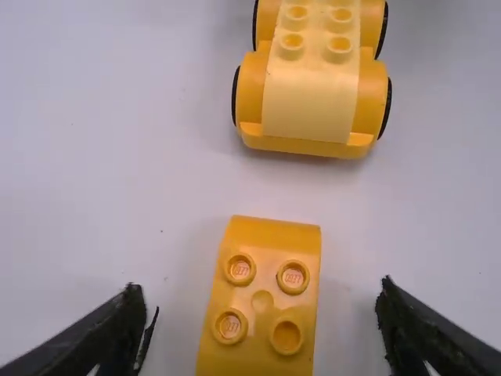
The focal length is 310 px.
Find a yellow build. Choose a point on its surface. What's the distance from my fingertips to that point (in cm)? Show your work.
Where the fingertips would meet: pixel (258, 302), depth ≈ 9.5 cm
Yellow build: pixel (258, 332), depth ≈ 8.2 cm
Ahead = object depth − fingertip depth = 8.2 − 9.5 = -1.3 cm
Right of the fingertips ≈ 0.0 cm
Down from the fingertips ≈ 0.4 cm
Total distance = √(ahead² + right² + down²) = √((-1.3)² + 0.0² + 0.4²) = 1.4 cm
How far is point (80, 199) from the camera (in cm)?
13.2
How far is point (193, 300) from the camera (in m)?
0.111
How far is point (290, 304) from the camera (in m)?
0.085
